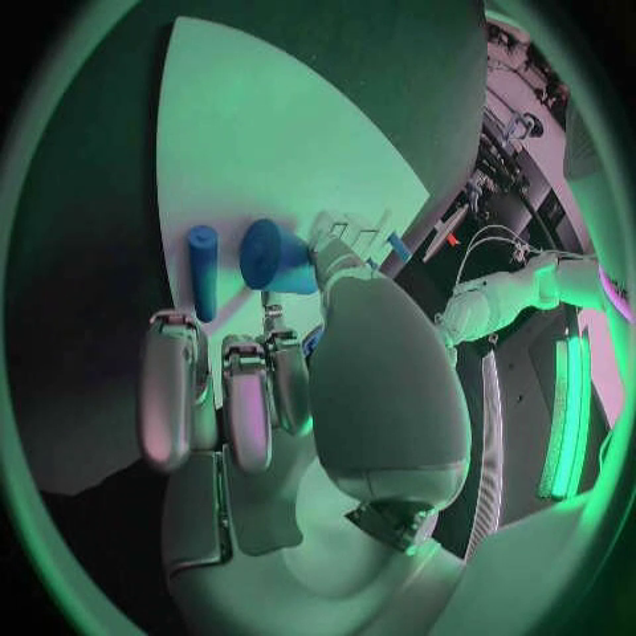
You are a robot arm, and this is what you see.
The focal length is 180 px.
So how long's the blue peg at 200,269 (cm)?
4.5
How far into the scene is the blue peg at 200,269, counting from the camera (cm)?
7.4
